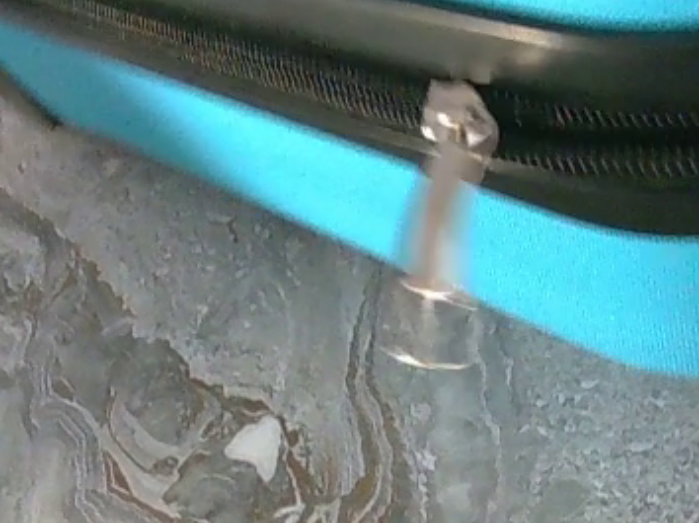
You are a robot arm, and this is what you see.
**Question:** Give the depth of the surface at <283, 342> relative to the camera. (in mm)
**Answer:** 259mm

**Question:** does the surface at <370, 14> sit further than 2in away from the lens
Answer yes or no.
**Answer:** yes

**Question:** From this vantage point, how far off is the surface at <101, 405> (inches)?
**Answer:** 11in

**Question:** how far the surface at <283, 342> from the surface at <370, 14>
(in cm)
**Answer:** 15cm

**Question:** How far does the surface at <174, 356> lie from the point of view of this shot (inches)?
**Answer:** 11in

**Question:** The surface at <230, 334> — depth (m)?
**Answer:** 0.27m

